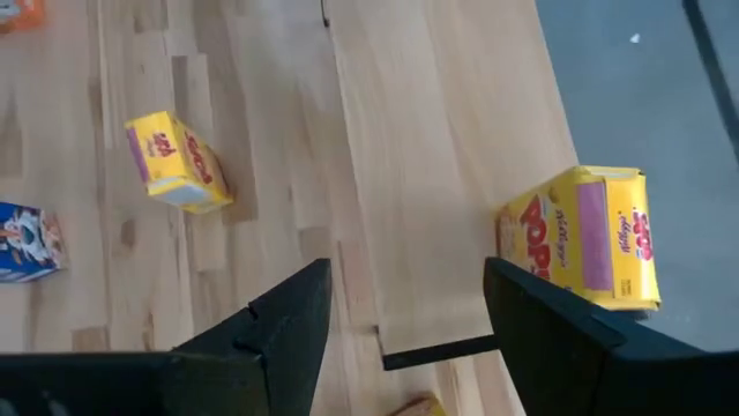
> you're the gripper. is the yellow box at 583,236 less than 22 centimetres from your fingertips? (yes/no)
Yes
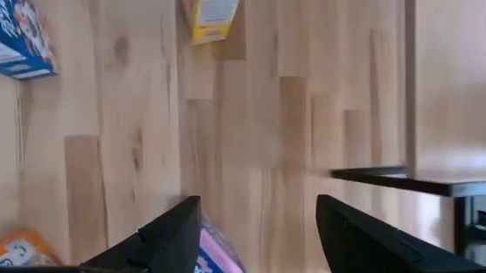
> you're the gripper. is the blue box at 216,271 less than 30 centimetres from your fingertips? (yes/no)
Yes
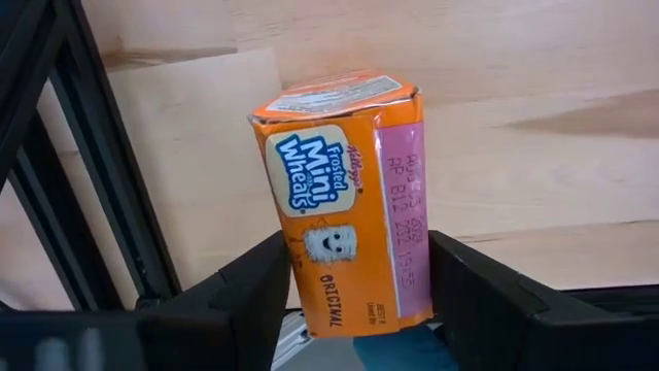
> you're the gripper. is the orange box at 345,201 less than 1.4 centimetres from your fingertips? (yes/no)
No
